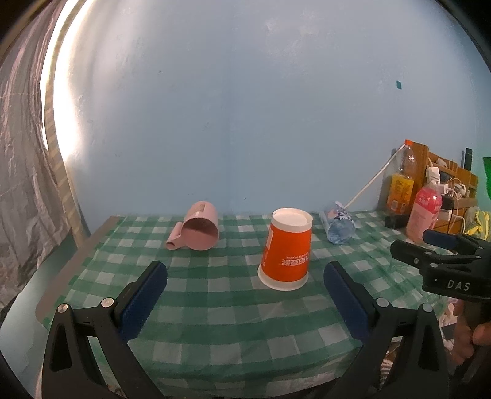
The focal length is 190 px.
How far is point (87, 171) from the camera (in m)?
0.41
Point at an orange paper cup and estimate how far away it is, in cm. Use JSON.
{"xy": [287, 253], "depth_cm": 25.3}
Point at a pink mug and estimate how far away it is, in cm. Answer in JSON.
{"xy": [198, 227], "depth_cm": 37.0}
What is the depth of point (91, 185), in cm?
43.2
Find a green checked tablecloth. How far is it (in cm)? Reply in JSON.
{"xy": [215, 307], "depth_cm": 23.7}
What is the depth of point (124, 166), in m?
0.43
